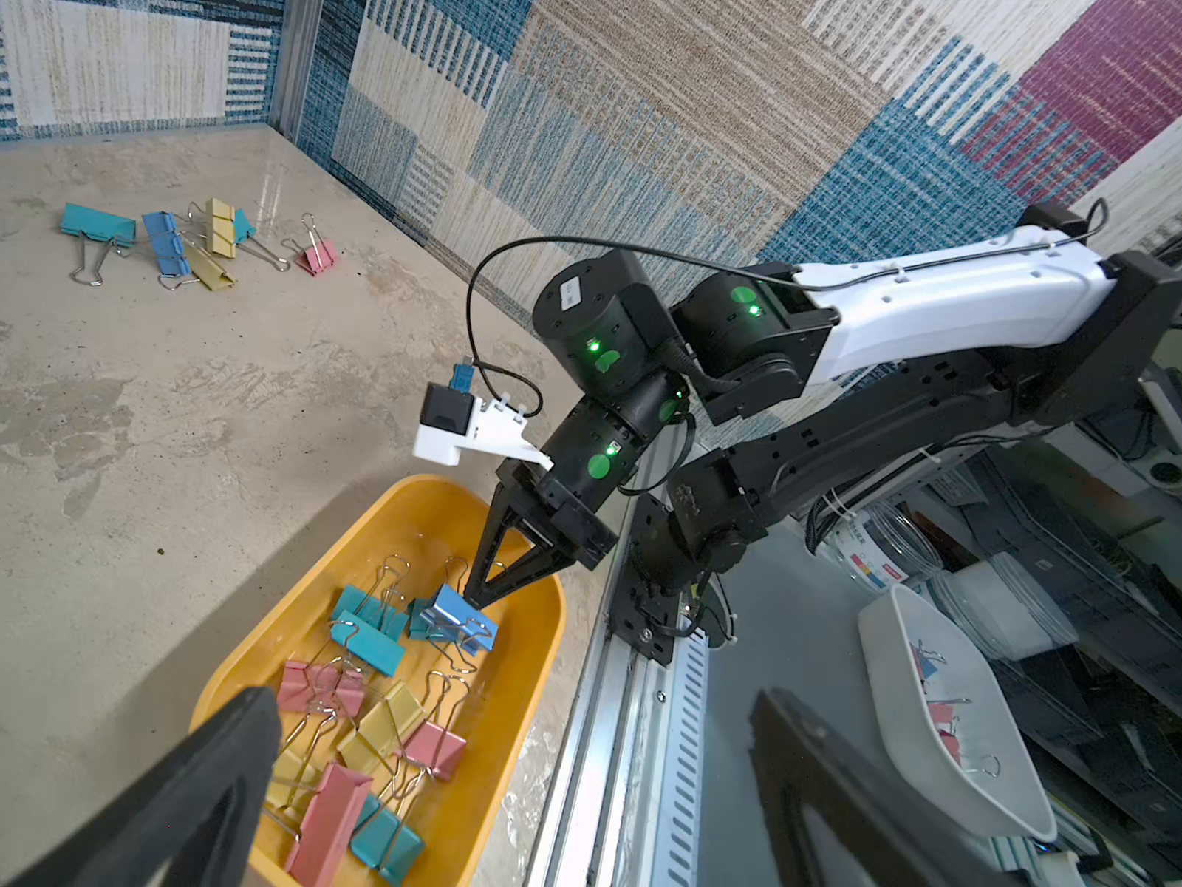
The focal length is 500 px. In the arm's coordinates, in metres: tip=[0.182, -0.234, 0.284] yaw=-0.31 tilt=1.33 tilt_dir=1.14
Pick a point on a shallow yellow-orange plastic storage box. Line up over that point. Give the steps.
Shallow yellow-orange plastic storage box: pixel (422, 522)
Spot straight below the gripper: below the image
Offset right in the image ≈ 0.030 m
Offset up in the image ≈ 0.225 m
Image right, in the arm's axes = (cos(yaw), sin(yaw)) = (cos(-0.31), sin(-0.31)) = (0.952, -0.305)
Image up, in the arm's axes = (-sin(yaw), cos(yaw)) = (0.305, 0.952)
Move = offset right · image right + offset up · image up = 0.030 · (0.952, -0.305) + 0.225 · (0.305, 0.952) = (0.097, 0.205) m
Target = tip + move = (0.182, -0.234) + (0.097, 0.205) = (0.279, -0.029) m
Length of the move = √(0.097² + 0.205²) = 0.227 m
Lined up to begin with (within 0.02 m)? 0.227 ≥ 0.02, so no
